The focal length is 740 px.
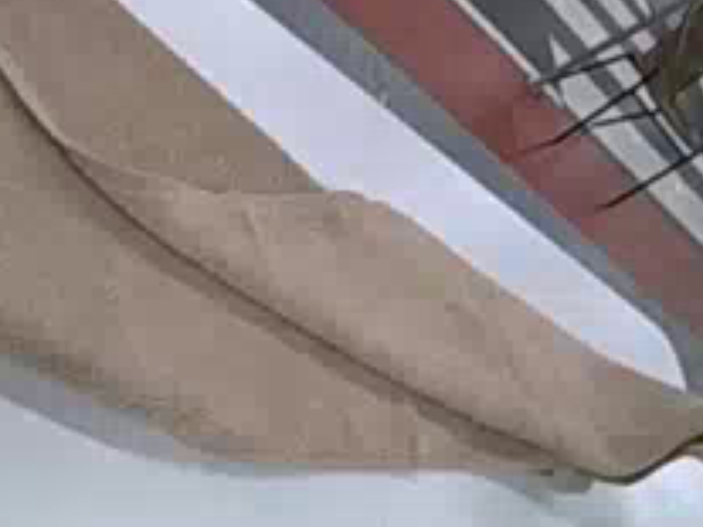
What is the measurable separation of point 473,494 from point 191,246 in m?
0.236

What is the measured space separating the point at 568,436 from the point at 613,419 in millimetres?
54

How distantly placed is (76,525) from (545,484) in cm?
36.3

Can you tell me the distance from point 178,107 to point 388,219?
6.69 inches

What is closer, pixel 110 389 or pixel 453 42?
pixel 110 389

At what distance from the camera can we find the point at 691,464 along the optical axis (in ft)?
2.491

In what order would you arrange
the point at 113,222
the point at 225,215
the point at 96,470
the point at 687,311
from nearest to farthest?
1. the point at 96,470
2. the point at 113,222
3. the point at 225,215
4. the point at 687,311

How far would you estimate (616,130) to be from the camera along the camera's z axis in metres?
4.395

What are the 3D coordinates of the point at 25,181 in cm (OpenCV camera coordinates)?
(-14.1, -3.5, 29.9)

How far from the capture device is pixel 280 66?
19.26 inches

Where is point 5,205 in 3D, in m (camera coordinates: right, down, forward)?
(-0.145, -0.024, 0.287)

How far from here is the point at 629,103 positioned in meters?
4.444

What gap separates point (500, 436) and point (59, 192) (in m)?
0.337

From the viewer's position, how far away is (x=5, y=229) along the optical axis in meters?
0.283

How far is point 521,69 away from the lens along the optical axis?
359.2 cm

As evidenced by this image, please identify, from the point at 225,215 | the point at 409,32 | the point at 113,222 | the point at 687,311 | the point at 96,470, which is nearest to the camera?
the point at 96,470

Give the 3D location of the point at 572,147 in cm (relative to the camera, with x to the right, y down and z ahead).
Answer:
(100.6, -55.0, 366.4)

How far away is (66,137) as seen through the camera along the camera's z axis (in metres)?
0.320

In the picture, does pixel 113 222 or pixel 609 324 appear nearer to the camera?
pixel 113 222

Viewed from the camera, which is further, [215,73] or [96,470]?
[215,73]

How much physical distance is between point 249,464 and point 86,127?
175 millimetres

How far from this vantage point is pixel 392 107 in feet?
7.977

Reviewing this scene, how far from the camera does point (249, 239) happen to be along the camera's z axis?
1.303ft
